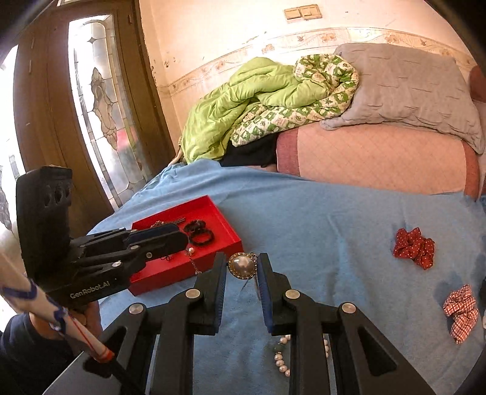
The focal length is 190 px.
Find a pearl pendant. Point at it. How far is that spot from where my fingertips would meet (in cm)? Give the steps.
Where the fingertips would meet: at (240, 260), depth ≈ 12.9 cm
Pearl pendant: at (242, 266), depth ≈ 11.6 cm
Ahead = object depth - fingertip depth = 11.6 - 12.9 = -1.3 cm
Right of the fingertips ≈ 0.1 cm
Down from the fingertips ≈ 0.1 cm
Distance = √(ahead² + right² + down²) = √((-1.3)² + 0.1² + 0.1²) = 1.3 cm
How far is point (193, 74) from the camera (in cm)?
92.3
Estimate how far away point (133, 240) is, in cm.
16.1
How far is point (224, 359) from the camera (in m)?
0.177
